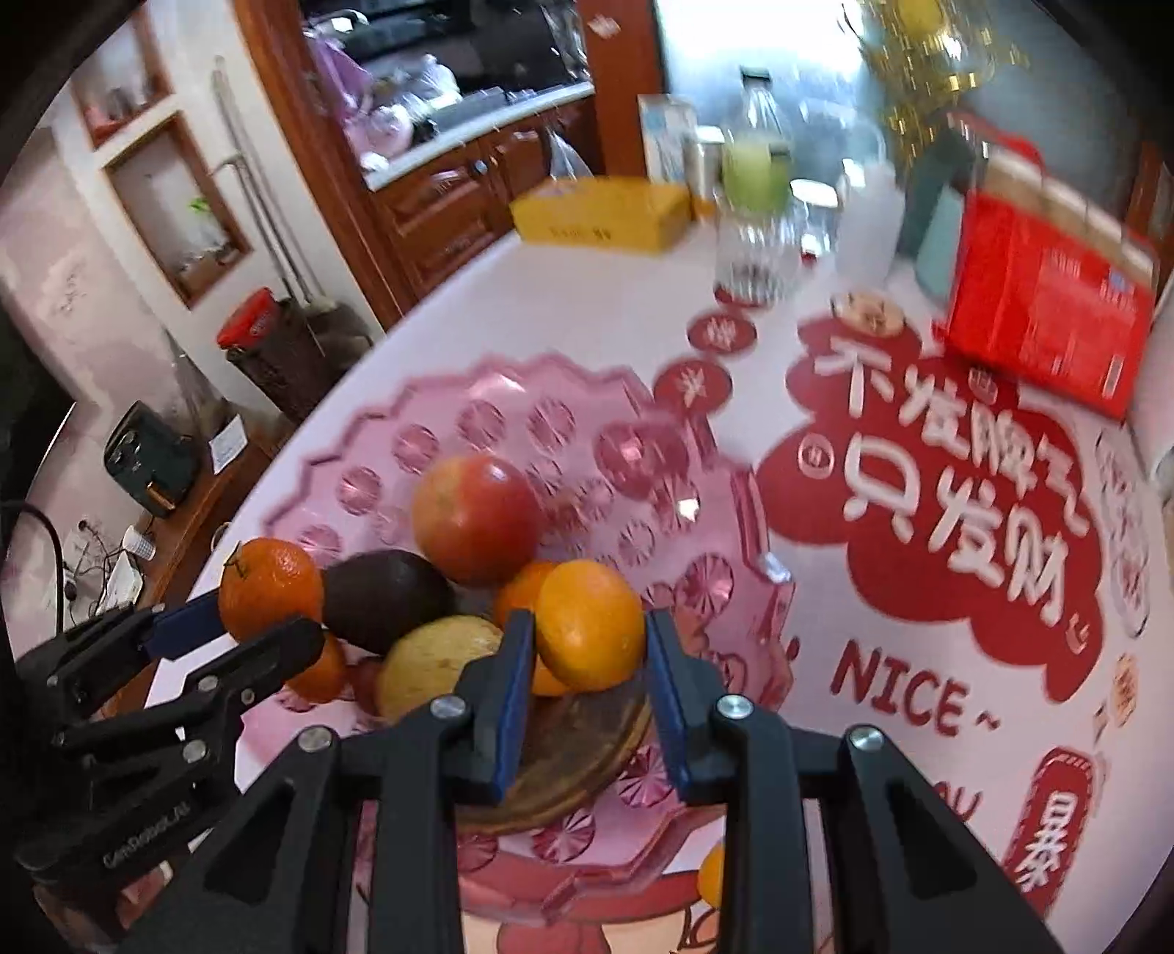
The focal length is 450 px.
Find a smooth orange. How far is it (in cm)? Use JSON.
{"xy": [591, 624], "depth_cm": 10.7}
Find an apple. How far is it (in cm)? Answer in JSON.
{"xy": [478, 518], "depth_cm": 20.2}
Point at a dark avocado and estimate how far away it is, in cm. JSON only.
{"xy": [386, 599], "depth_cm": 19.5}
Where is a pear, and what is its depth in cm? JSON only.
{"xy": [434, 661], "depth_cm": 16.3}
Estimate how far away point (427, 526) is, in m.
0.210
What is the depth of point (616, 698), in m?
0.161
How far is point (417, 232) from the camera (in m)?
1.061
